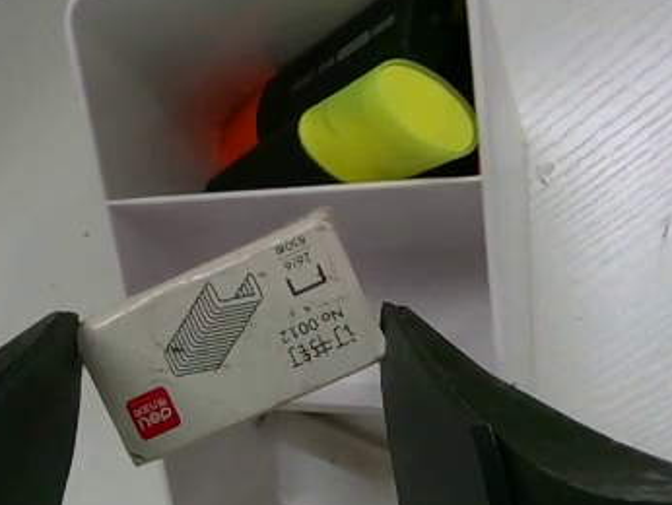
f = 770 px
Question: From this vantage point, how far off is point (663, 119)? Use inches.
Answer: 10 in

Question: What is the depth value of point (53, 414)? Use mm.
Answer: 117 mm

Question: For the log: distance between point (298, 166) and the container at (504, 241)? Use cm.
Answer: 5 cm

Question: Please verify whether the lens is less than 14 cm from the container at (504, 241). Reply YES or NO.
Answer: NO

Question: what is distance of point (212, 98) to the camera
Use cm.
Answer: 22 cm

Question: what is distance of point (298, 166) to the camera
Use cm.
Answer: 19 cm

